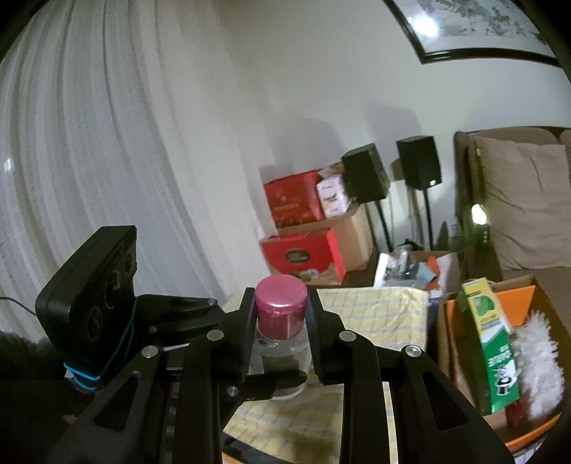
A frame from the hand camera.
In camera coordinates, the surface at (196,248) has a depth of 74.1 centimetres.
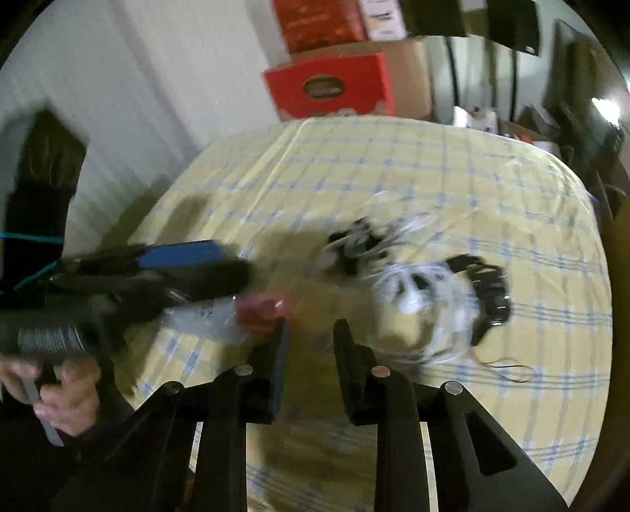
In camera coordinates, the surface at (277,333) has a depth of 10.3 centimetres.
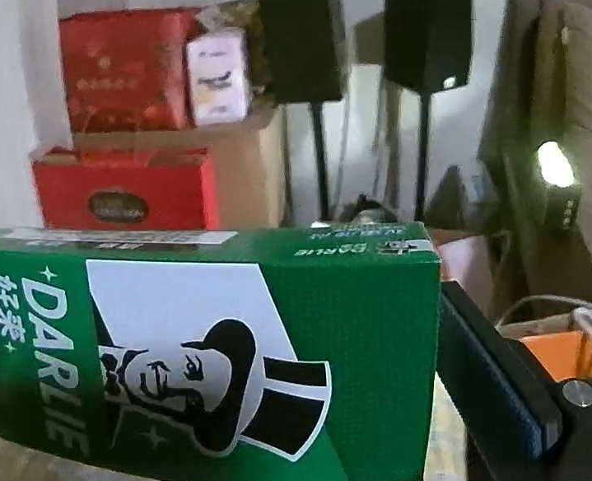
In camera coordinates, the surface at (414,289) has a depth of 8.1 centimetres.
